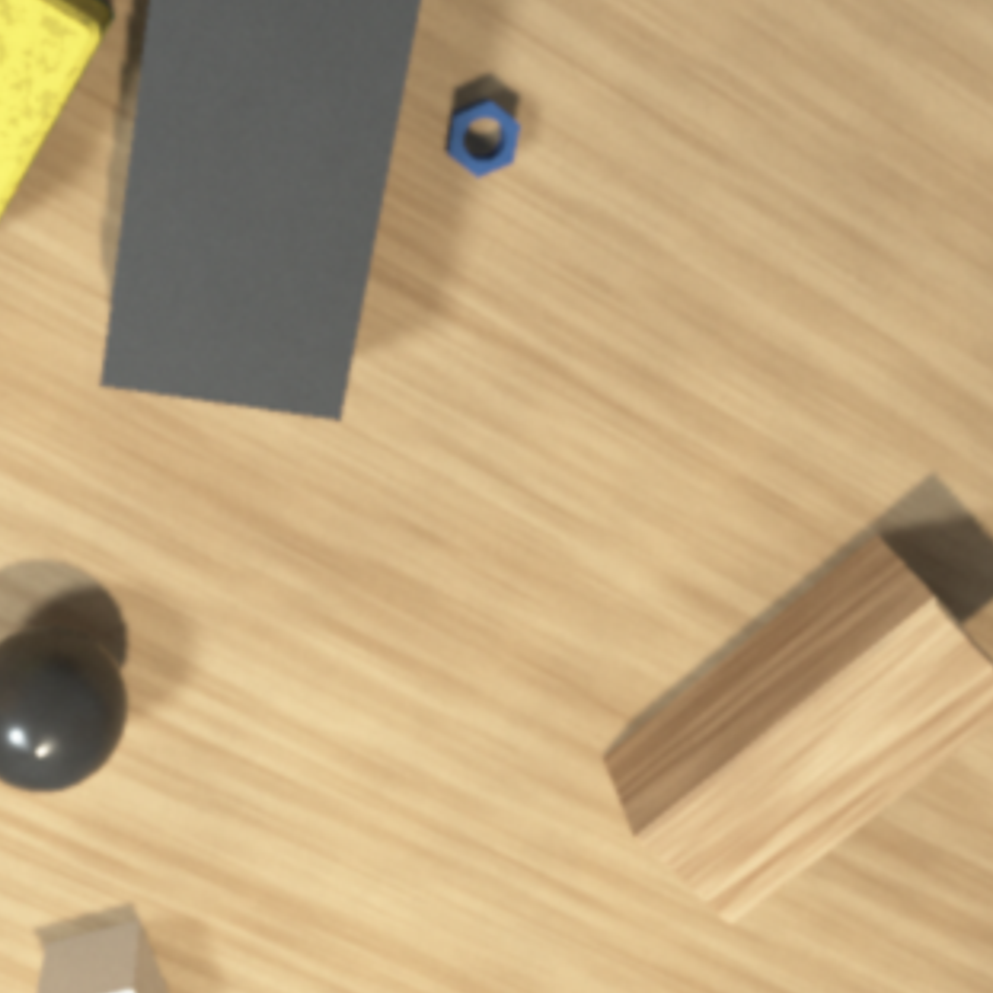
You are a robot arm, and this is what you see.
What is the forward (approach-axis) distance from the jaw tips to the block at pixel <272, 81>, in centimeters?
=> 23.9 cm
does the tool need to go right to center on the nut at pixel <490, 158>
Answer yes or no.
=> yes
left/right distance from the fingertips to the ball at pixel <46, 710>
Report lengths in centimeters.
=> left 6.3 cm
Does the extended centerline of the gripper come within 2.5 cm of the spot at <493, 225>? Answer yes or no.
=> no
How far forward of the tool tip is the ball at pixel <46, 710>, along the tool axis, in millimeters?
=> 233 mm
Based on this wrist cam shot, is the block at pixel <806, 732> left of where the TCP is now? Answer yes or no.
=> no
